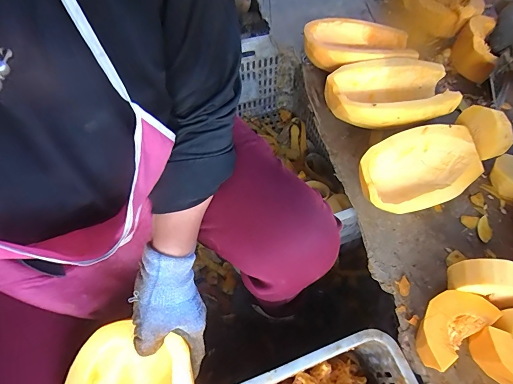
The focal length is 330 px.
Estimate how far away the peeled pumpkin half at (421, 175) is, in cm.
60.4
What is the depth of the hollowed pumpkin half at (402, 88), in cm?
66.7
